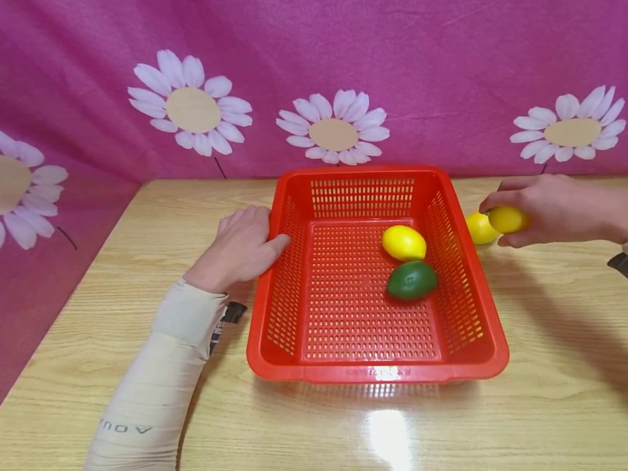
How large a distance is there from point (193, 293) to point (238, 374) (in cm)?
14.9

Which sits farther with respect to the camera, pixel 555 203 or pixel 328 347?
pixel 328 347

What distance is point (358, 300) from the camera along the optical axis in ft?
1.57

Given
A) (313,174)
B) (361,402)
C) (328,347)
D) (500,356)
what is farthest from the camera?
(313,174)

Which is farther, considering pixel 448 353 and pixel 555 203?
pixel 448 353

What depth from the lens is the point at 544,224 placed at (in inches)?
13.11

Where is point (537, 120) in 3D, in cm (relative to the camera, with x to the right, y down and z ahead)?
(36.4, -20.7, 50.9)

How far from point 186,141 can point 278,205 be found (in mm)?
233

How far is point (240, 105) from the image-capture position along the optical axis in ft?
1.74

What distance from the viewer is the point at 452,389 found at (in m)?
0.39

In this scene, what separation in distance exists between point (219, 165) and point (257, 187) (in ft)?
0.28

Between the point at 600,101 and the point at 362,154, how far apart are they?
1.178ft

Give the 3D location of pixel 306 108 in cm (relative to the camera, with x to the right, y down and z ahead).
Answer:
(-1.1, -20.9, 48.7)

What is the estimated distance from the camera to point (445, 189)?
468mm

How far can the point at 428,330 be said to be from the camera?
43.8cm

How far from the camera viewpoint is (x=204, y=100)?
52.5 centimetres

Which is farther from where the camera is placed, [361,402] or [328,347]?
[328,347]

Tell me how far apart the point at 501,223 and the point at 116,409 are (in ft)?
1.54

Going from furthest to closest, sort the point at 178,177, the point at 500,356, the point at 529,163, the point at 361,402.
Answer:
the point at 178,177
the point at 529,163
the point at 361,402
the point at 500,356

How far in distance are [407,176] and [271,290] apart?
0.29m

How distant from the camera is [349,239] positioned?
0.55 meters

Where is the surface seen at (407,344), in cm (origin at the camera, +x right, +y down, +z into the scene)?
(12.6, 16.3, 43.3)

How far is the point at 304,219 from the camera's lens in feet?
1.82
